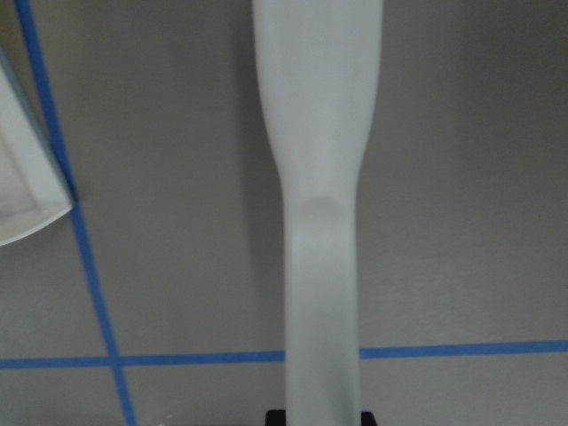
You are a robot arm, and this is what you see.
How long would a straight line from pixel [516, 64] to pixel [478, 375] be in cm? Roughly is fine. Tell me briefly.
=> A string stretched from pixel [516, 64] to pixel [478, 375] would measure 23 cm.
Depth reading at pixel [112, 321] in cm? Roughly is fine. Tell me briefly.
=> Pixel [112, 321] sits 33 cm from the camera.
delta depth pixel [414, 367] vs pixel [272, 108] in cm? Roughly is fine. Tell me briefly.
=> Seen from the camera, pixel [414, 367] lies further off than pixel [272, 108] by about 20 cm.
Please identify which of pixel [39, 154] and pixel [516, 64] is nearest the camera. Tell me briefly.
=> Depth-wise, of pixel [39, 154] and pixel [516, 64], the nearer is pixel [516, 64].
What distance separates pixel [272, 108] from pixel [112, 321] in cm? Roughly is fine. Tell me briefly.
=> As the crow flies, pixel [272, 108] to pixel [112, 321] is 27 cm.
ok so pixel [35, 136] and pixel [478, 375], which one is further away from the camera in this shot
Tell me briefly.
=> Of the pair pixel [35, 136] and pixel [478, 375], the one farther out is pixel [478, 375].
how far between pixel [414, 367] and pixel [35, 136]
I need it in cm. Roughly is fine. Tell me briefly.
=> The distance from pixel [414, 367] to pixel [35, 136] is 32 cm.
